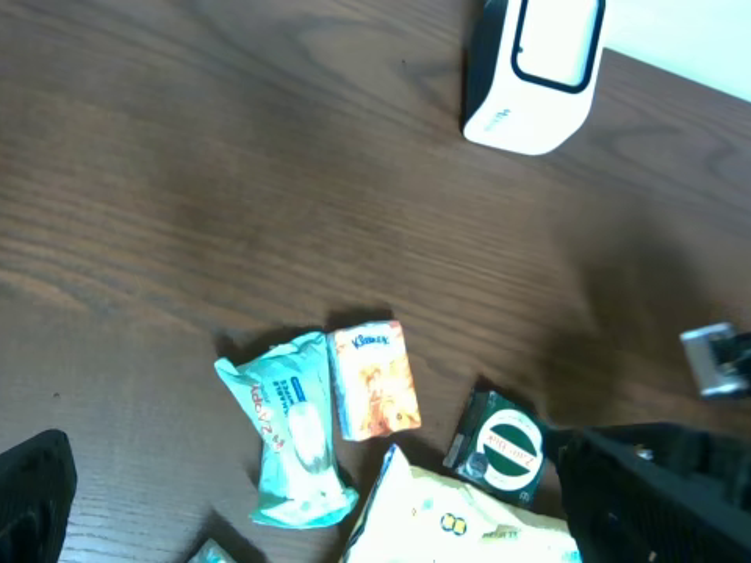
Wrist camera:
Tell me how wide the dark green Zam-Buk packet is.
In reality, the dark green Zam-Buk packet is 6.4 cm wide.
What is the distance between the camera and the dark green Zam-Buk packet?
The distance between the camera and the dark green Zam-Buk packet comes out to 35.8 cm.
